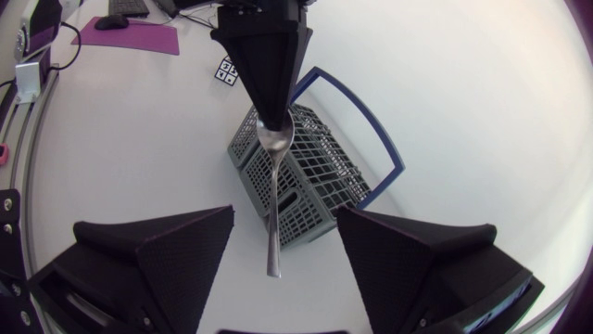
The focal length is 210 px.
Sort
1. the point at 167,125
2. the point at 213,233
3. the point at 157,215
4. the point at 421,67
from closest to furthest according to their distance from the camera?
the point at 213,233 → the point at 157,215 → the point at 167,125 → the point at 421,67

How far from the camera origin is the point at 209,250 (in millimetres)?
81

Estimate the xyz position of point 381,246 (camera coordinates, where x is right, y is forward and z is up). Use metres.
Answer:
(0.033, 0.064, -0.032)

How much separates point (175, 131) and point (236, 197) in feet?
0.526

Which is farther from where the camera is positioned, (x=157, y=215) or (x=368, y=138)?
(x=368, y=138)

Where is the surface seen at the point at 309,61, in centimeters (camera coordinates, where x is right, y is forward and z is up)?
(9.9, 88.4, 42.8)

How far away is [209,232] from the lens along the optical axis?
0.082m

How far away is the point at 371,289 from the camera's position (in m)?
0.069

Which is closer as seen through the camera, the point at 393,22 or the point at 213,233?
the point at 213,233

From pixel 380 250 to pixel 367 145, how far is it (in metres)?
0.734

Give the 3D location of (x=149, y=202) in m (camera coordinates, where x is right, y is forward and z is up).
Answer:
(-0.182, 0.230, -0.061)

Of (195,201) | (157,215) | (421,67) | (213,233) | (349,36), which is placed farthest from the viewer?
(349,36)

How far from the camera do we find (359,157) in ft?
2.420

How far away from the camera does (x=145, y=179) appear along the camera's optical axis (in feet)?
0.803

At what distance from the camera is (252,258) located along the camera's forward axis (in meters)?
0.269

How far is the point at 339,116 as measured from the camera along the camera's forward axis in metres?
0.815

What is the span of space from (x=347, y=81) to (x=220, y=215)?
80.5 cm

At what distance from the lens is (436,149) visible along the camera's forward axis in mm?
576

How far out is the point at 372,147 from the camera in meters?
0.733

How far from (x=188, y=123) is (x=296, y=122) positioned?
0.203 metres

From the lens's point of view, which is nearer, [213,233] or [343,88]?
[213,233]

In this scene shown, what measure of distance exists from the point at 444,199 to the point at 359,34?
0.698m

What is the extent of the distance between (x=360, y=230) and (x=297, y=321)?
0.828 feet
